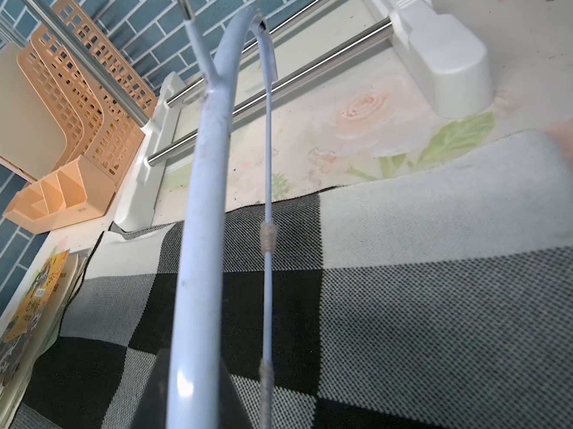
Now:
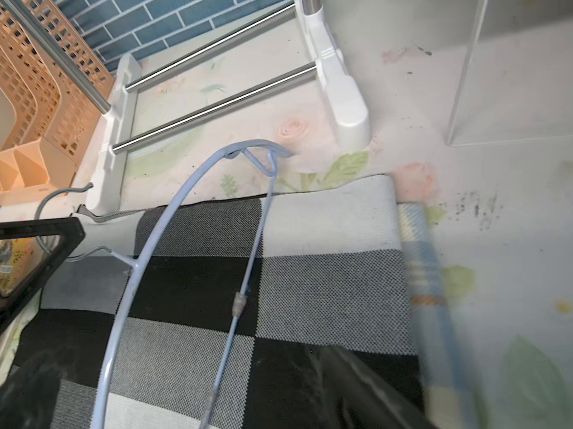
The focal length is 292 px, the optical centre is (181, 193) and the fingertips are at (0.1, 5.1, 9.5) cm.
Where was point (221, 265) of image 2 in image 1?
[261, 283]
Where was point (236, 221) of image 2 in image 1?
[284, 223]
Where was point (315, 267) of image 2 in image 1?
[419, 283]
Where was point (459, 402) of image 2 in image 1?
out of view
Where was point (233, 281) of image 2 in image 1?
[278, 305]
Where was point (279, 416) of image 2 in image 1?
out of view
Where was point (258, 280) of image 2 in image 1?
[317, 303]
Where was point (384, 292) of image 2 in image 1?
out of view
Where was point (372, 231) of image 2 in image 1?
[531, 218]
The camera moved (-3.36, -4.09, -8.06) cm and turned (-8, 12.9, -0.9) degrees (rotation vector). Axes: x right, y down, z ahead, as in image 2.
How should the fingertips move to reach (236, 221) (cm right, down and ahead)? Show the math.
In image 1: (284, 223)
Lens distortion: small
With the camera's turn undone = (284, 223) rotated by (8, -12.9, 0.9) degrees = (214, 182)
Disparity in y = 182 - 221 = -39 px
Pixels from centre = 182 - 193 = -11 px
Depth = (focal length * move down - pixels from centre * move ahead) / disparity = (292 * (-4.09) - (-11) * (-8.06)) / (-39) = (-1194.28 - 88.66) / (-39) = -1282.94 / (-39) = 32.9 cm
Right of the camera ≈ 6.2 cm
Down from the camera ≈ 2.9 cm
From the fingertips = (right, down, depth) - fingertips = (6.2, 2.9, 32.9) - (0.1, 5.1, 9.5) = (6.1, -2.2, 23.4) cm
Is that point where the fingertips would close? no
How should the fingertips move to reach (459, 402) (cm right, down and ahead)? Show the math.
In image 1: out of view, so can't triangulate
Estimated depth ≈ 19.8 cm
Right of the camera ≈ 18.9 cm
Down from the camera ≈ 13.2 cm
From the fingertips = (right, down, depth) - fingertips = (18.9, 13.2, 19.8) - (0.1, 5.1, 9.5) = (18.8, 8.1, 10.3) cm
Is that point where the fingertips would close? no
